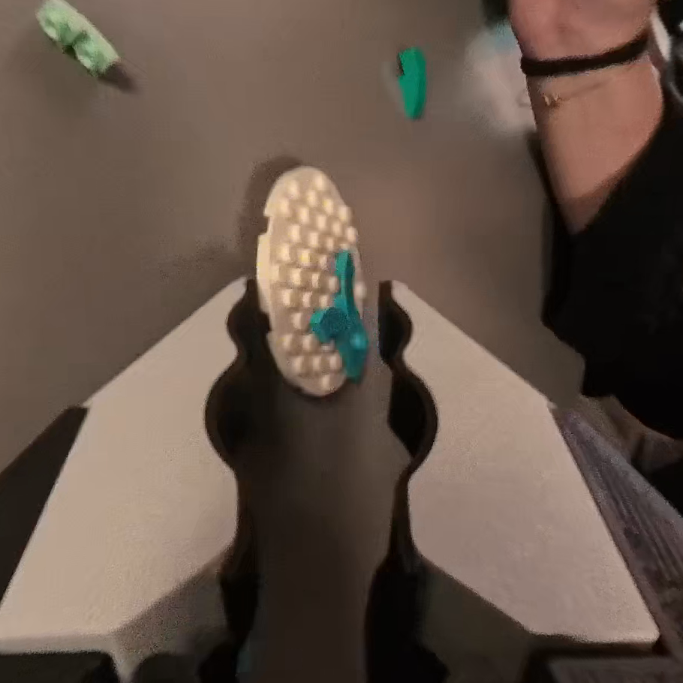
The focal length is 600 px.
Question: How far is the surface at (x=510, y=557) from the surface at (x=479, y=137)?
Answer: 259 millimeters.

Question: Could you tell me how far apart the surface at (x=136, y=675) and the surface at (x=517, y=231) really are?
Answer: 291 millimeters.

Question: I'd like to know the distance between the surface at (x=453, y=262) and the surface at (x=277, y=85).
Answer: 107 millimeters.

